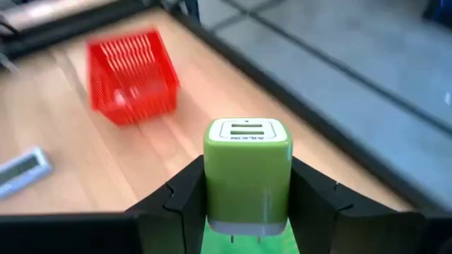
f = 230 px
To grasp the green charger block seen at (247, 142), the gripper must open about 3.0 cm.
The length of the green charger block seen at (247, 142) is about 4.6 cm.
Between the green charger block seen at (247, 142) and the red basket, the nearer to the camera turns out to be the green charger block.
